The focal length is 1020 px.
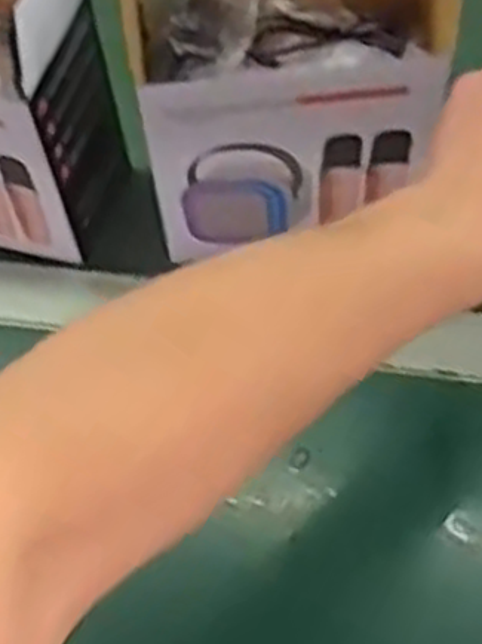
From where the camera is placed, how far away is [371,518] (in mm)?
503

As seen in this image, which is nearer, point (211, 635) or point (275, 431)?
point (275, 431)

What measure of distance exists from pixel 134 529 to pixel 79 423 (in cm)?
4.1

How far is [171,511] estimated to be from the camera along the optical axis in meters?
0.318

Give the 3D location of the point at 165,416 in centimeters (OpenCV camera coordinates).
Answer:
(-2.3, 2.8, 30.3)

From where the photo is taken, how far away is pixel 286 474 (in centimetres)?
51.0

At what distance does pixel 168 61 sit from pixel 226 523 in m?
0.226

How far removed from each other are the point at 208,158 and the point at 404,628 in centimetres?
25.0

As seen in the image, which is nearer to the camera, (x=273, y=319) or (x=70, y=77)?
(x=273, y=319)

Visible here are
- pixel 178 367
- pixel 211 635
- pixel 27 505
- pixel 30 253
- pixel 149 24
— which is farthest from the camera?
pixel 30 253

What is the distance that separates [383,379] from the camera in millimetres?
542

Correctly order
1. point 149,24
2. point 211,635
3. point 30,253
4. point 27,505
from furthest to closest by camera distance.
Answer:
point 30,253 → point 149,24 → point 211,635 → point 27,505

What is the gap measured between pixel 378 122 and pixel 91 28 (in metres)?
0.154

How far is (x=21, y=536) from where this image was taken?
268mm

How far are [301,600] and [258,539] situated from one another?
1.37 inches

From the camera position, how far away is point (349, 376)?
0.360m

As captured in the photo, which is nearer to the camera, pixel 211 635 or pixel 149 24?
pixel 211 635

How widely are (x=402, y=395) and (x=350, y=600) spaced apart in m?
0.113

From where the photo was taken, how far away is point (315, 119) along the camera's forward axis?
19.96 inches

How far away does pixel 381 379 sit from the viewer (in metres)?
0.542

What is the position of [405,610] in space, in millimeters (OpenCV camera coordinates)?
(78, 137, 485)

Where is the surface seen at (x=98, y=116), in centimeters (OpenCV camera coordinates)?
(-7.8, -11.1, 56.1)

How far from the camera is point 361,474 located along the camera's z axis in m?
0.515
